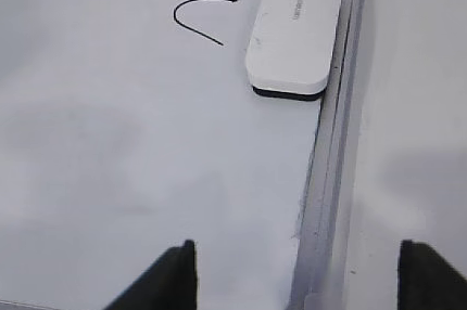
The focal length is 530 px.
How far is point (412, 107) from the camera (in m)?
0.402
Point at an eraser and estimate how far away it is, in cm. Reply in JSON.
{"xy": [292, 33], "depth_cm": 39.3}
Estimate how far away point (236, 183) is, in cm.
35.2
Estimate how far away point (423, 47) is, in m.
0.440
